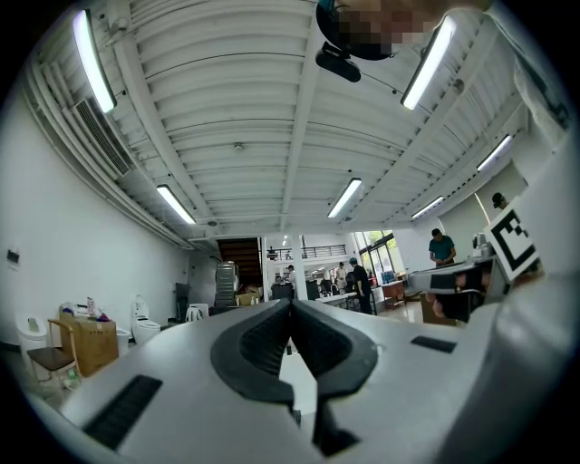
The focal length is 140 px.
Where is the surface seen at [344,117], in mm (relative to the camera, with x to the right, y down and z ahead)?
(711, -1422, 1332)

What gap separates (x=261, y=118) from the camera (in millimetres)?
1305

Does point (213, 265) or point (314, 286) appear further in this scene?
point (213, 265)

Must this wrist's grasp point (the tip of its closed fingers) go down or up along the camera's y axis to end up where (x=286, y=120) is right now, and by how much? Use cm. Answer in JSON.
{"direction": "up", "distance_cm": 137.5}

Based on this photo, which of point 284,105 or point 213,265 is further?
point 213,265

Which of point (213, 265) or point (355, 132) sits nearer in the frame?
point (355, 132)

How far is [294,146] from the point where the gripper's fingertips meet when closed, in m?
1.840

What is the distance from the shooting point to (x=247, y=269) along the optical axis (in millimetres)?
4646

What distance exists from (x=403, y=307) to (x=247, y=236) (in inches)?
194.26

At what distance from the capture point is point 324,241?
21.024ft

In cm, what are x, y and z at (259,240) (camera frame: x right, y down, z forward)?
(-89.5, 28.9, 432.1)

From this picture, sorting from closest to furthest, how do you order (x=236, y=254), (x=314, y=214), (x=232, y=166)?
(x=232, y=166) < (x=314, y=214) < (x=236, y=254)

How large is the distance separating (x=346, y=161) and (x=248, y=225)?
111.39 inches

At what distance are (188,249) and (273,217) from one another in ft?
10.137

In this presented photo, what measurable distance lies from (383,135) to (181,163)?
3.013 meters

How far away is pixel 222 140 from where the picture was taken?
1478 millimetres

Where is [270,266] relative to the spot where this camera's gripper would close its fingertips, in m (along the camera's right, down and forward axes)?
(-0.608, 1.190, 4.591)

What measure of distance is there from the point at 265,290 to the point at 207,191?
9.053 ft

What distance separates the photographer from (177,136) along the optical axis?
4.072 feet

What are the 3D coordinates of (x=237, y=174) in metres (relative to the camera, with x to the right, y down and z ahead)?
(-0.804, -0.928, 2.051)

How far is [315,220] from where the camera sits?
12.741ft

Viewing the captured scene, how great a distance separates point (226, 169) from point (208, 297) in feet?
15.054

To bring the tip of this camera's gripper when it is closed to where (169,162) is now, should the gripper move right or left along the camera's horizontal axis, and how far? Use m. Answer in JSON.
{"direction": "left", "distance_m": 1.585}

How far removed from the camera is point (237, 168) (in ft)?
6.347

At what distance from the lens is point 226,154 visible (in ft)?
5.512

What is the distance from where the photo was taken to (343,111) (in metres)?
1.258

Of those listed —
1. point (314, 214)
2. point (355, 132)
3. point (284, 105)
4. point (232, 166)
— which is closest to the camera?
point (284, 105)
